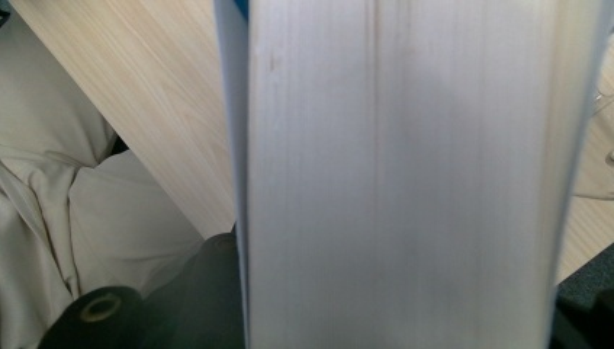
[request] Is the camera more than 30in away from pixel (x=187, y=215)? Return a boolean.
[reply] False
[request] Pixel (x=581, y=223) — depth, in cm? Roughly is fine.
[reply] 32cm
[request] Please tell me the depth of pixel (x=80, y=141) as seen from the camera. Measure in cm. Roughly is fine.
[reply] 45cm
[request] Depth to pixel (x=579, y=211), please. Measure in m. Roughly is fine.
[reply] 0.32m
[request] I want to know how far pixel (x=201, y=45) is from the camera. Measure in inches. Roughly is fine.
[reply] 13in
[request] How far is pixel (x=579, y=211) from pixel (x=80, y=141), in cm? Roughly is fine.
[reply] 63cm
